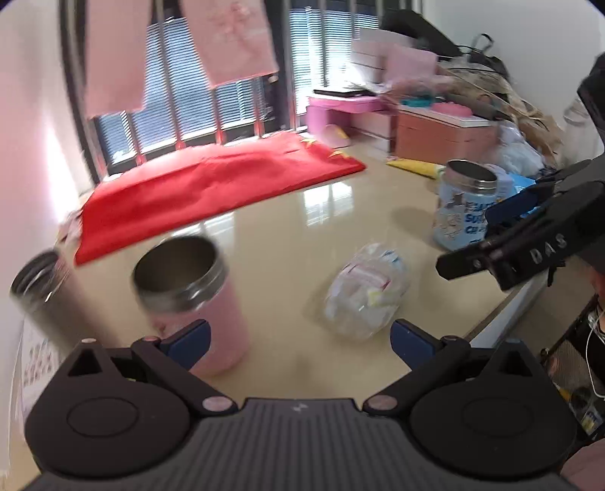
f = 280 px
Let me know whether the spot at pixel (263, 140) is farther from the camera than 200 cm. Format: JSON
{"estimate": false}
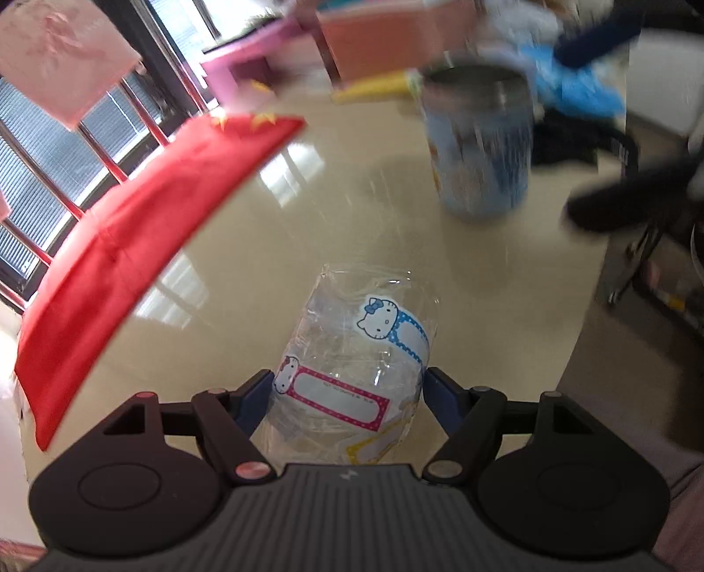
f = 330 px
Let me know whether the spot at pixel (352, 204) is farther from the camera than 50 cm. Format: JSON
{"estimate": false}
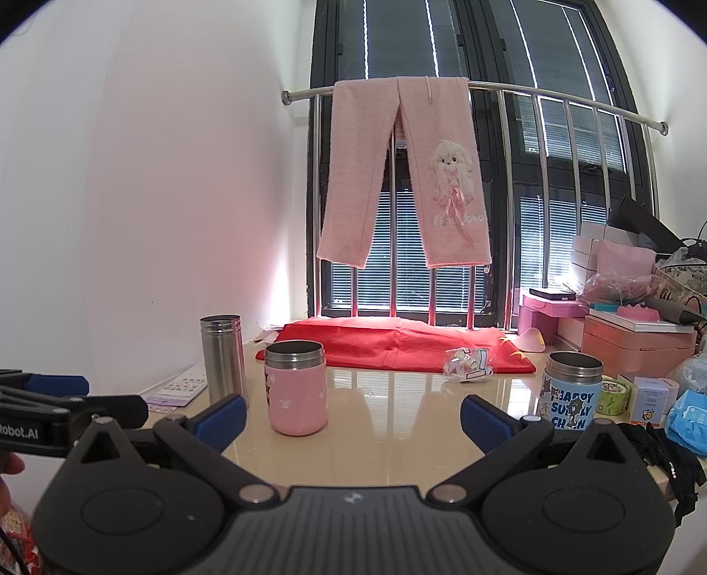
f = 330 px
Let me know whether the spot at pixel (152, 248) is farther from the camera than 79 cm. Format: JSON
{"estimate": false}
